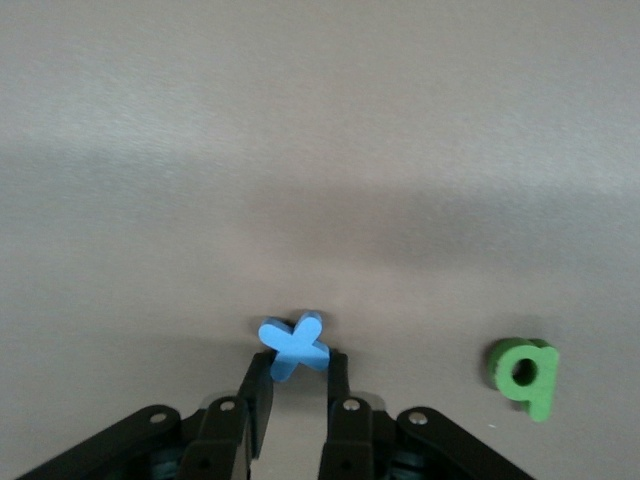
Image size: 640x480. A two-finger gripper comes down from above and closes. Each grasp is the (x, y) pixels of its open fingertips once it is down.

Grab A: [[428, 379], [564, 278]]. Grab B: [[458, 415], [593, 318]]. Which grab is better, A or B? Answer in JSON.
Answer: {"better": "B", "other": "slips"}

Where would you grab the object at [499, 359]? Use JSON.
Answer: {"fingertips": [[461, 375], [574, 377]]}

